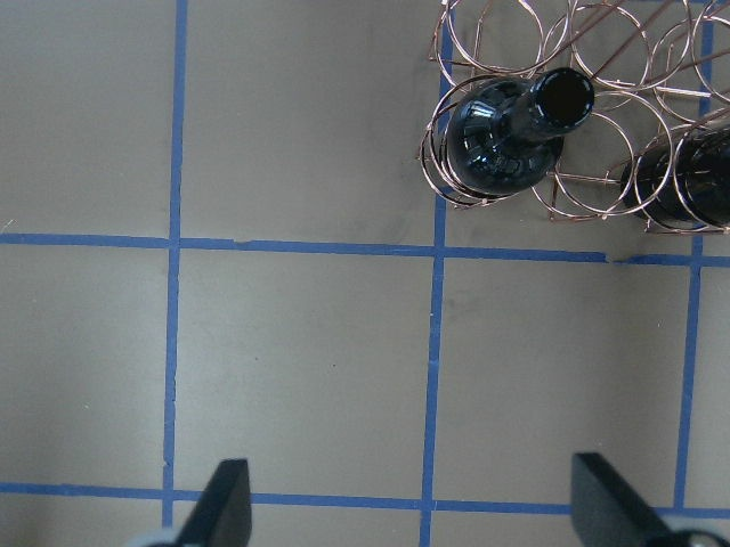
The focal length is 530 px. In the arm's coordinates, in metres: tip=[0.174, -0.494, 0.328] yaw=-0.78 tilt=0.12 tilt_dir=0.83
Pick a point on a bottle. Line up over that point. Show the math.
Bottle: pixel (510, 122)
Going straight down, the gripper lands at: (383, 340)
Error right in the picture ≈ 0.064 m
Error up in the picture ≈ 0.138 m
Picture right, in the arm's axes = (cos(yaw), sin(yaw)) = (cos(-0.78), sin(-0.78)) = (0.711, -0.703)
Picture up, in the arm's axes = (-sin(yaw), cos(yaw)) = (0.703, 0.711)
Move = error right · picture right + error up · picture up = 0.064 · (0.711, -0.703) + 0.138 · (0.703, 0.711) = (0.143, 0.053) m
Target = tip + move = (0.174, -0.494) + (0.143, 0.053) = (0.317, -0.441) m
Length of the move = √(0.143² + 0.053²) = 0.153 m
Lined up before the move (within 0.02 m)? 0.153 ≥ 0.02, so no
